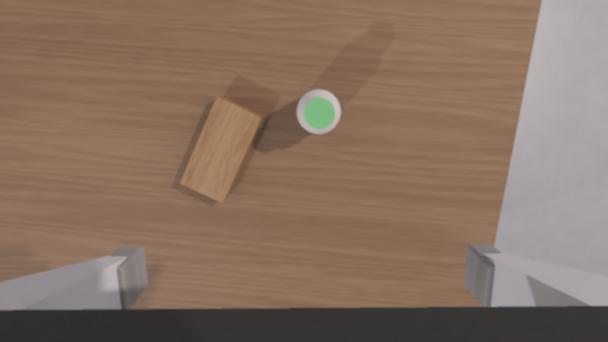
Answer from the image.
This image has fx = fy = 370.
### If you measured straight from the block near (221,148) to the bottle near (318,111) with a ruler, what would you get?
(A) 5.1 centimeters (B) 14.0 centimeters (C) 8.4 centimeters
B

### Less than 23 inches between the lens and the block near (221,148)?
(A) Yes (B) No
A

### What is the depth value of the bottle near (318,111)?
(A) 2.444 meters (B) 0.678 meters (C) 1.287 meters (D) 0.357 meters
D

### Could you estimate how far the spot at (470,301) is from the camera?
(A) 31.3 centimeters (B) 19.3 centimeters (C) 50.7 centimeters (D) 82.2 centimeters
C

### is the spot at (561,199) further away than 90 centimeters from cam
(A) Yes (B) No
A

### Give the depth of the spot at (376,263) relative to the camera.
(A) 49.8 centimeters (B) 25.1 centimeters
A

